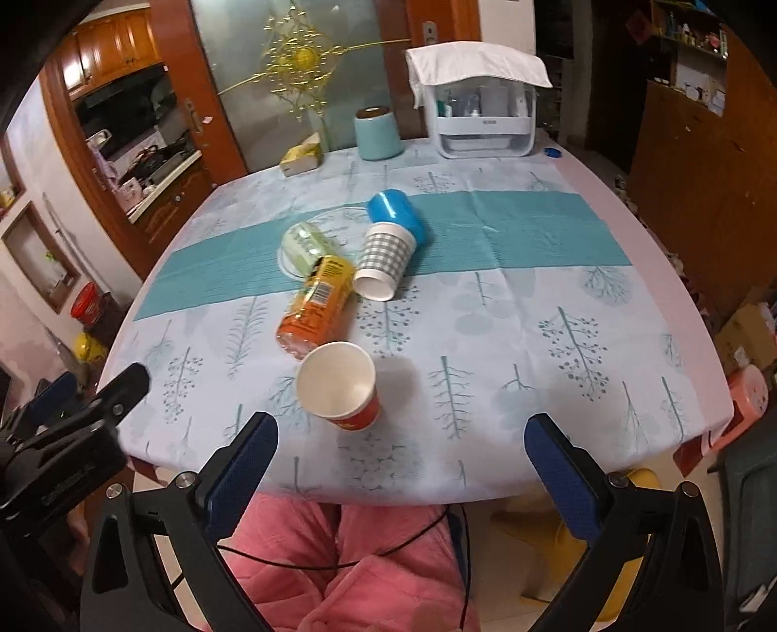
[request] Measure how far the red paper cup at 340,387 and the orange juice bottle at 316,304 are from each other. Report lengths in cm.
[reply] About 10 centimeters.
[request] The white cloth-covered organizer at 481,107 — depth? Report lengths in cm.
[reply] About 56 centimeters.
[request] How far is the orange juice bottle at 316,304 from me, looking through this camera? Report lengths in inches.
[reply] About 13 inches.
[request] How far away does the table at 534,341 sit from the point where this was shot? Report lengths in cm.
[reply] About 34 centimeters.
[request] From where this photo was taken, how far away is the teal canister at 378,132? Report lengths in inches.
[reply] About 25 inches.
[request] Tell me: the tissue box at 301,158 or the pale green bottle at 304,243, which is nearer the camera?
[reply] The pale green bottle.
